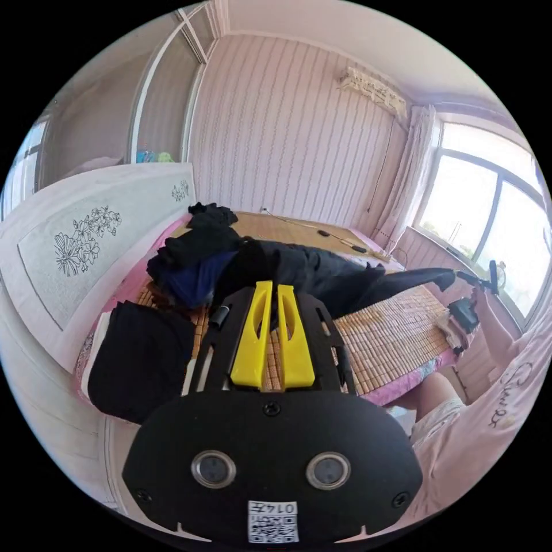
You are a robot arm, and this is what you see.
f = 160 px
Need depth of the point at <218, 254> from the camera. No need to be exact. About 0.5 m.
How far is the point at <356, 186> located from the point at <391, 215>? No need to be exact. About 0.6 m.
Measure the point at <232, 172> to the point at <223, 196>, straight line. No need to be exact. About 0.3 m.
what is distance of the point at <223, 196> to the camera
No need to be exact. About 1.6 m.
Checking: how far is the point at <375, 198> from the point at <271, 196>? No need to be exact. About 1.4 m.
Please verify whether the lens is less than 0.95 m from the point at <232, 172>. No.
